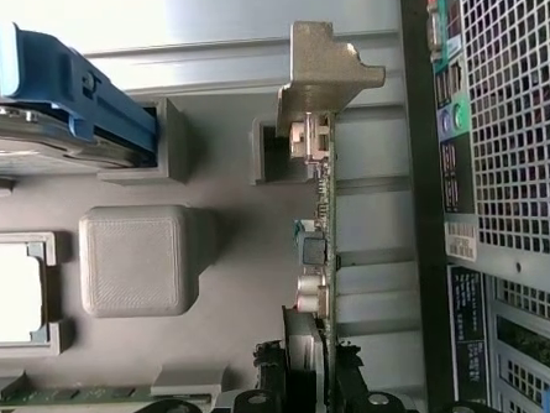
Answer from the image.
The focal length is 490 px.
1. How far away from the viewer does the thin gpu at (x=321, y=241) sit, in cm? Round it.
Maybe 16 cm.
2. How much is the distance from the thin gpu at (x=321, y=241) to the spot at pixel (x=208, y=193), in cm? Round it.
It's about 12 cm.
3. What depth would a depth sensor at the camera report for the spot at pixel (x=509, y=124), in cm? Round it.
Depth: 18 cm.
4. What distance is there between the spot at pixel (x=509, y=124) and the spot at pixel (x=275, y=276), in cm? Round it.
Just about 14 cm.
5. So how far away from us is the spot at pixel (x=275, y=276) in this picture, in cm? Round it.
It's about 26 cm away.
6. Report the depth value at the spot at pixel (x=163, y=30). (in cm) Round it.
Around 27 cm.
